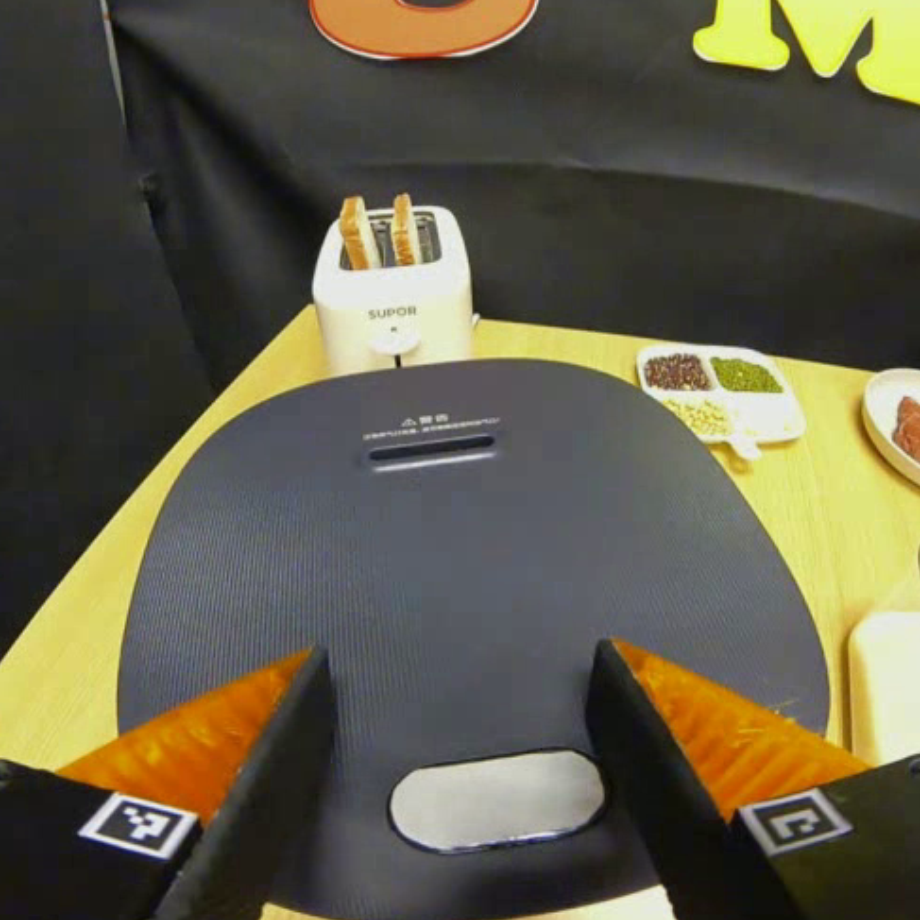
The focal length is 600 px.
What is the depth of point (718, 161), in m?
0.61
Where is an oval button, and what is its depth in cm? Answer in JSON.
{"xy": [497, 800], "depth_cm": 10.5}
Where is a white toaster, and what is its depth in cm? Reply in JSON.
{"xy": [391, 284], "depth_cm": 42.9}
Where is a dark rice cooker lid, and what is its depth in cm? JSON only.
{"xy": [463, 567], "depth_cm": 16.7}
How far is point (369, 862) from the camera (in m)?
0.09
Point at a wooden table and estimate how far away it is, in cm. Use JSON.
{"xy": [841, 567], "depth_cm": 37.8}
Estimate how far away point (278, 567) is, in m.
0.17
